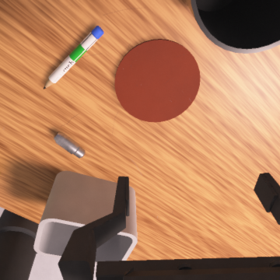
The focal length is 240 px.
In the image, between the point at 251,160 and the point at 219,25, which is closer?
the point at 219,25

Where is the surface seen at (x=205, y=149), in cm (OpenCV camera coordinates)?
(9.3, 1.3, 34.4)

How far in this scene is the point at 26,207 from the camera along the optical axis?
395 mm

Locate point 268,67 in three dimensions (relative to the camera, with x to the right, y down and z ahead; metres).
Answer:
(0.150, -0.085, 0.282)

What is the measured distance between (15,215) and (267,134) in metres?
0.424

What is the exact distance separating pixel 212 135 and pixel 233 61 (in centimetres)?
10.0

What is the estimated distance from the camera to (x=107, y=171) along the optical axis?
35.9 cm

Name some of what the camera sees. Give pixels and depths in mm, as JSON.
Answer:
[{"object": "plug", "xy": [69, 144], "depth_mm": 311}, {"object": "bin", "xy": [81, 209], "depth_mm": 308}, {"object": "pen", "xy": [74, 56], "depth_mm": 254}, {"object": "coaster", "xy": [157, 80], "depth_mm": 280}]

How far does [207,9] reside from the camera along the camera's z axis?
0.792ft

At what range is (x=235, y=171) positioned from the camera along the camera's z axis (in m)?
0.372

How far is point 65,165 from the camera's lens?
349 mm

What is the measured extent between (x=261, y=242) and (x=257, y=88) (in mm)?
338

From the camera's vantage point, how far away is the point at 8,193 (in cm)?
37.5

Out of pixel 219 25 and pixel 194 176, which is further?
pixel 194 176

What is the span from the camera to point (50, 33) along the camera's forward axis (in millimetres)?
250

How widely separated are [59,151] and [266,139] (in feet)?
0.956

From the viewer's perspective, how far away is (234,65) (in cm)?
27.9
